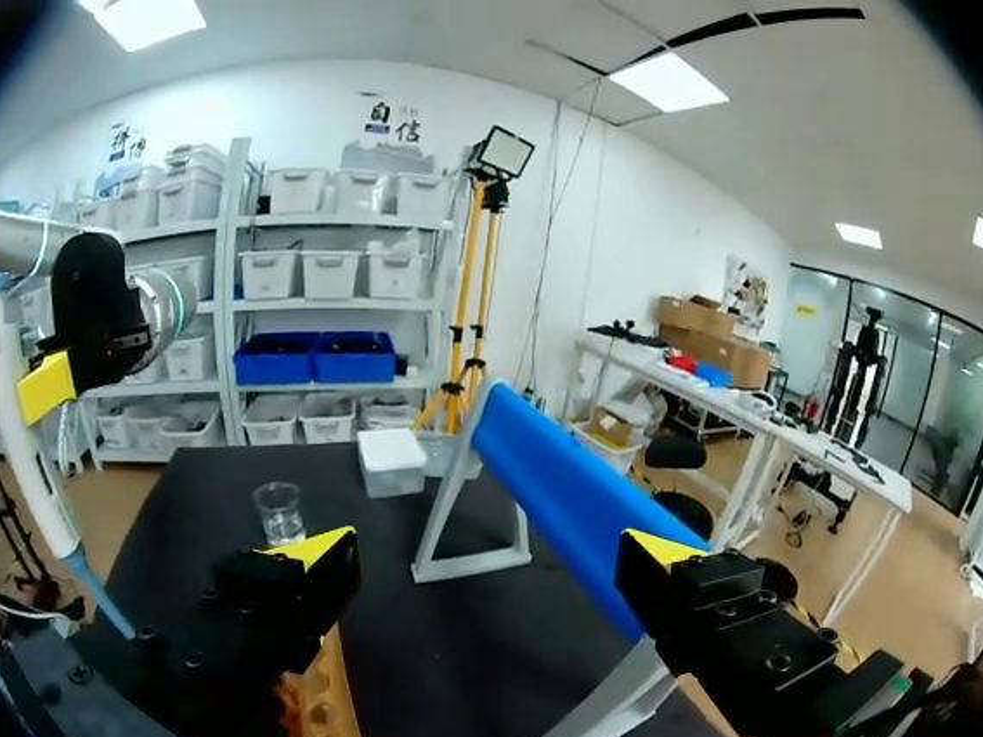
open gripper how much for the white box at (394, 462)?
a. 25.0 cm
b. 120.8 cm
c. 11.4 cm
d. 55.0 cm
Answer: c
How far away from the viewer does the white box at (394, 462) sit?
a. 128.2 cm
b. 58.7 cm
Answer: b
